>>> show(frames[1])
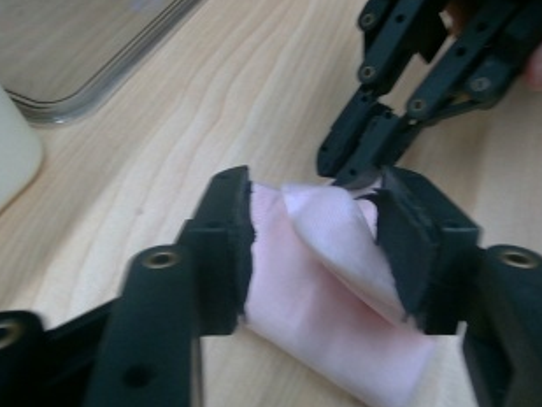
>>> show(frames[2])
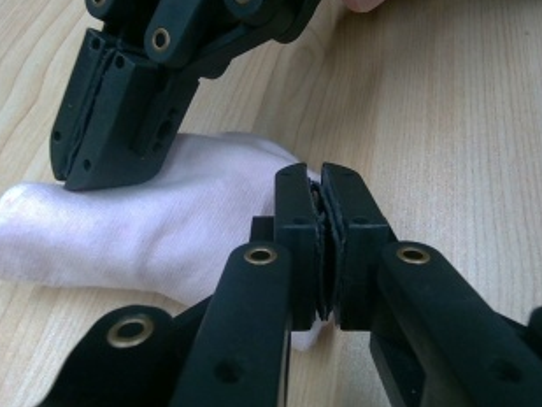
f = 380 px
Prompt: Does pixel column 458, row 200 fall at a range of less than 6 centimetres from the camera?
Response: No

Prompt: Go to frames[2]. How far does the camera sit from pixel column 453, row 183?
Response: 12.6 centimetres

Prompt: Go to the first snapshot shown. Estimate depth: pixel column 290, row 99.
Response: 23.0 centimetres

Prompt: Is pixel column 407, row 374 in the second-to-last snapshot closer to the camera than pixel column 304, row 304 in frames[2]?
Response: No

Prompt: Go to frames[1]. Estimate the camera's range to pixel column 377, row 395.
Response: 13.2 centimetres

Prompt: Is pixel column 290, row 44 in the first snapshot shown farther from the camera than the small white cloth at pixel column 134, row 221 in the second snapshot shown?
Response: Yes

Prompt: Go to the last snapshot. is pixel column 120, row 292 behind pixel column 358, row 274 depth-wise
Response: Yes

